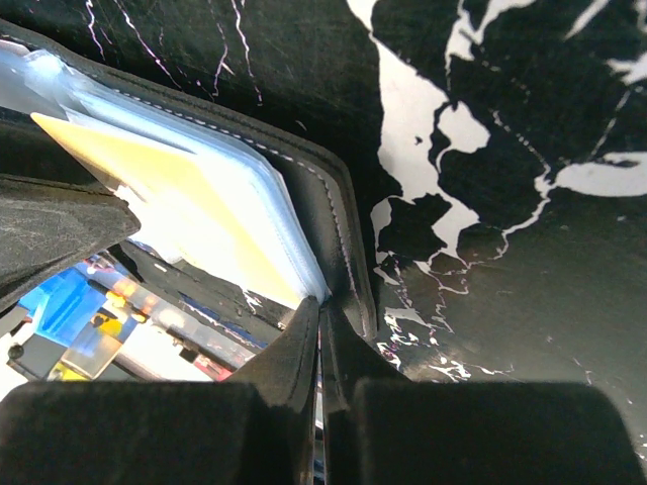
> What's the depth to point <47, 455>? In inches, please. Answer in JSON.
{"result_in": 1.2}
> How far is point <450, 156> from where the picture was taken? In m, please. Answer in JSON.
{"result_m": 0.068}
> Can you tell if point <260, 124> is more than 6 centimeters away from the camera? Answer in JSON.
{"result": true}
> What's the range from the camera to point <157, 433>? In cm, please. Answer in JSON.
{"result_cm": 3.1}
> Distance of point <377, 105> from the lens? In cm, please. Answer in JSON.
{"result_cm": 6.7}
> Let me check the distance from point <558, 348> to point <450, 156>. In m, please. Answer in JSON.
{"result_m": 0.059}
